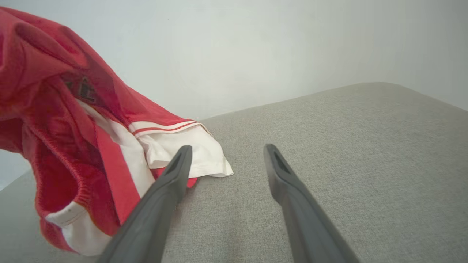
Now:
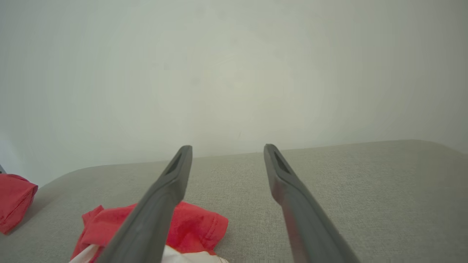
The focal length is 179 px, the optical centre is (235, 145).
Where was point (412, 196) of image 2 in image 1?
[356, 123]
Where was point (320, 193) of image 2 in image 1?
[276, 133]
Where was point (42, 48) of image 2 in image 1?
out of view
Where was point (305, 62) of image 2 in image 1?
[261, 15]
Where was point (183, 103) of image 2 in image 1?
[144, 74]
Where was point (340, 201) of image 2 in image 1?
[293, 137]
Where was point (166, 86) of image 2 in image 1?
[122, 58]
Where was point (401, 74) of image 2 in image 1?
[354, 19]
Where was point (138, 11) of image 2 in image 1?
out of view
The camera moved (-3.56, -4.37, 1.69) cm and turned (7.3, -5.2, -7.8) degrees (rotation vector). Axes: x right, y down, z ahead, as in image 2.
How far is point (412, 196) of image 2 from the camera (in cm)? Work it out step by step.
Same point in image 1: (356, 123)
Lens distortion: too large to triangulate
Depth ≈ 23.8 cm
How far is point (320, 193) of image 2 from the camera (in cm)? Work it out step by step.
Same point in image 1: (276, 133)
Lens distortion: small
Without the rotation = (276, 133) rotated by (-7.3, 5.2, 7.8) degrees = (293, 163)
Shift in y = 163 - 193 = -30 px
Pixels from centre = 163 - 145 = 18 px
Depth = (focal length × move down - pixels from centre × move ahead) / shift = (179 × (-4.37) - 18 × 1.69) / (-30) = (-782.23 - 30.42) / (-30) = -812.65 / (-30) = 27.1 cm
